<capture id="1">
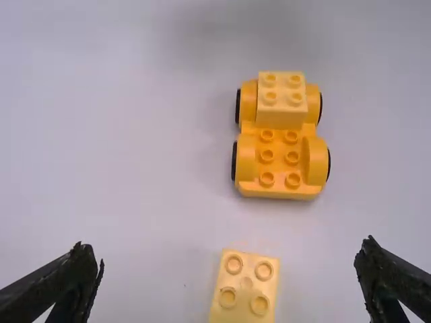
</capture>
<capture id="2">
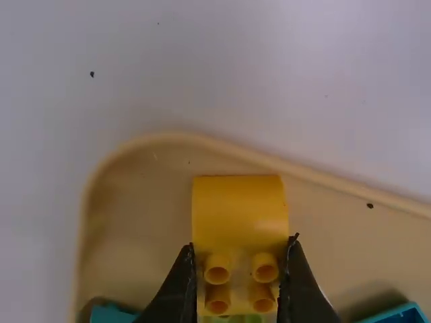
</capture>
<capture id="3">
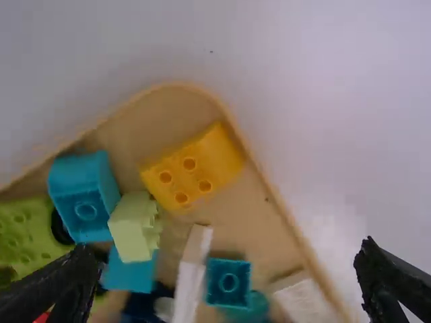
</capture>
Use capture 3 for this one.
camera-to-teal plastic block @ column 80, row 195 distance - 15.9 cm
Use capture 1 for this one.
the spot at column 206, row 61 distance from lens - 24.9 cm
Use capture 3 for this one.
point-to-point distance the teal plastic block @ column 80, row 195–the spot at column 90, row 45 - 8.7 cm
